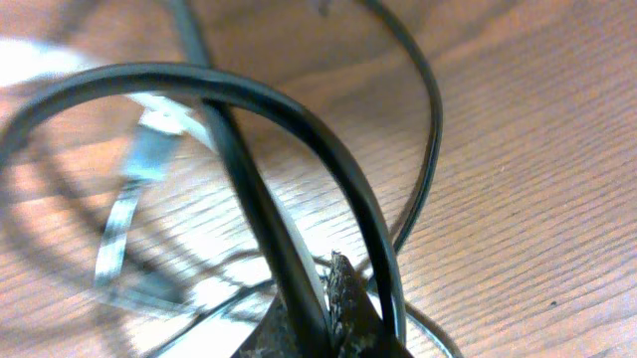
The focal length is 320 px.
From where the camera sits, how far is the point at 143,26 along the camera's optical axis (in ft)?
0.43

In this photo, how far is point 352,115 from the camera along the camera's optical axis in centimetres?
14.6

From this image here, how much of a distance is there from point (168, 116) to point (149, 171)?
0.03 metres

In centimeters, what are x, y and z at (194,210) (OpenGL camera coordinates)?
(-5.5, -1.5, -14.7)

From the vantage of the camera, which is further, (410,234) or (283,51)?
(410,234)

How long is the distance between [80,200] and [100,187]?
1.1 cm

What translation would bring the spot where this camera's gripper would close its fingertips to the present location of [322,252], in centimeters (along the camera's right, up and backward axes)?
(0.4, -0.1, -6.1)

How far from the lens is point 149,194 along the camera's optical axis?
0.472ft

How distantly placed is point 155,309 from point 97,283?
0.03m

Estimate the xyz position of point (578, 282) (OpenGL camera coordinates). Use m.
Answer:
(0.141, -0.057, -0.172)

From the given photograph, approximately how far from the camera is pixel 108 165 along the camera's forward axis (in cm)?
14.0

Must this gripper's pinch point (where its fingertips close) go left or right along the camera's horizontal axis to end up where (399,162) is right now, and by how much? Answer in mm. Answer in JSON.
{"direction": "right", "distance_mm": 40}

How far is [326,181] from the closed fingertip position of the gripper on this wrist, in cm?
6.4

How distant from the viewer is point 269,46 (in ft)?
0.45

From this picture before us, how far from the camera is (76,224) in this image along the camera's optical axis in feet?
0.47

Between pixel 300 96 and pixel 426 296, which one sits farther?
pixel 426 296

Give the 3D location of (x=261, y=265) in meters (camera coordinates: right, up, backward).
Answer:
(-0.026, -0.042, -0.154)

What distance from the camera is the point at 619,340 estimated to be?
0.18m

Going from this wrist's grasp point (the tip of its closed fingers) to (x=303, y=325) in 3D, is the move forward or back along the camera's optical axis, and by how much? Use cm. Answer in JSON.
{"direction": "back", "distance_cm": 2.8}

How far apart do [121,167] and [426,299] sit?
0.16 m

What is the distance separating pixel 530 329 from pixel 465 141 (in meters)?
0.11

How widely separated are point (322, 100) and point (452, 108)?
6.0 cm

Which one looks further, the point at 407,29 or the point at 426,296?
the point at 426,296

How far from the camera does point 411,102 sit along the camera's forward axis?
147mm

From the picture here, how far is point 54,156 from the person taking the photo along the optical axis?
137 millimetres
